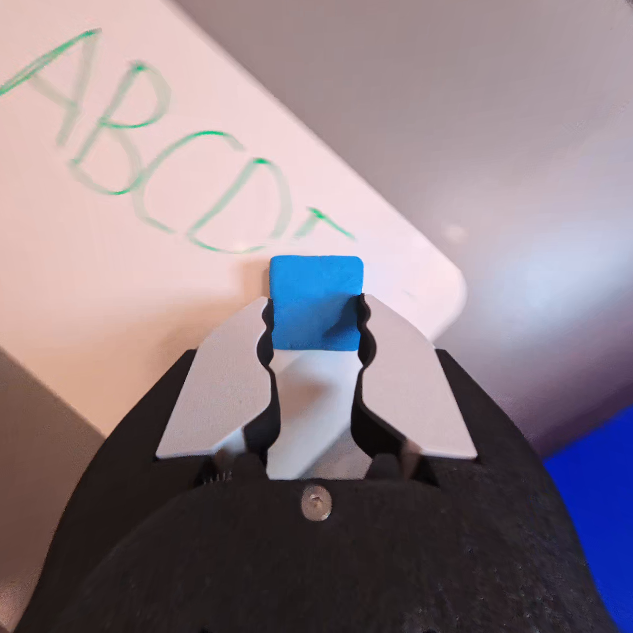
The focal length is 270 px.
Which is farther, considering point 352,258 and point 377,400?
point 352,258

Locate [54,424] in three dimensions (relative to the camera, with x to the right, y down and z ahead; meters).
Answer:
(-0.176, 0.073, 0.178)

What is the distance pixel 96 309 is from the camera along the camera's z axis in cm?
16.8

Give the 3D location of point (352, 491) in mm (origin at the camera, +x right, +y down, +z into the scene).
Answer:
(7, 34, 51)

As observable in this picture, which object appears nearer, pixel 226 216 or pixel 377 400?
pixel 377 400

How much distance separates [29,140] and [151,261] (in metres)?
0.099

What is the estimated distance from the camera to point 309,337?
0.138m

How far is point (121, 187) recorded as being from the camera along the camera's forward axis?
0.158m

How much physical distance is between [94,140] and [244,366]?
0.176 m

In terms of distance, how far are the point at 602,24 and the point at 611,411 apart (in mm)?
211

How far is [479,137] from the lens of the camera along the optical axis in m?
0.146

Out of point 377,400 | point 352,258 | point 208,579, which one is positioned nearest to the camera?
point 208,579

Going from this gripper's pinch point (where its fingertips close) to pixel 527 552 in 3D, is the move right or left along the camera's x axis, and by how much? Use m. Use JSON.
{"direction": "right", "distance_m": 0.037}

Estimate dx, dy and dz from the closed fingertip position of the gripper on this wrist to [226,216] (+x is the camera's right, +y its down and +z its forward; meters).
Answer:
(-0.053, -0.051, 0.013)

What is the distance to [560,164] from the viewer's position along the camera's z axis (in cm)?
14.6

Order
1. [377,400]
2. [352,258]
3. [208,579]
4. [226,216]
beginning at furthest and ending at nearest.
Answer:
1. [226,216]
2. [352,258]
3. [377,400]
4. [208,579]

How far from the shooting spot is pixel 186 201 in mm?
158

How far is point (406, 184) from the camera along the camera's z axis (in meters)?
0.151

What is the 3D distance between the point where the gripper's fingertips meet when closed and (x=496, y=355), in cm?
11.3

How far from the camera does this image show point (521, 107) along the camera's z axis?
144 millimetres

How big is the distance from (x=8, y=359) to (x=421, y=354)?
253mm

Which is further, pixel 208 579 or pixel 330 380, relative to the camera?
pixel 330 380

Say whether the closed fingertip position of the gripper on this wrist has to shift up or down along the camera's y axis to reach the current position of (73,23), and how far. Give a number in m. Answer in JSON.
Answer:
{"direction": "up", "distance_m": 0.157}

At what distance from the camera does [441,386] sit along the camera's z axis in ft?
0.257

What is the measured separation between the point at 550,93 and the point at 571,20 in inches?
1.39

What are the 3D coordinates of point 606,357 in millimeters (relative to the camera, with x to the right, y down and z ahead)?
(170, 24, 156)

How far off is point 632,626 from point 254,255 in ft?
0.706
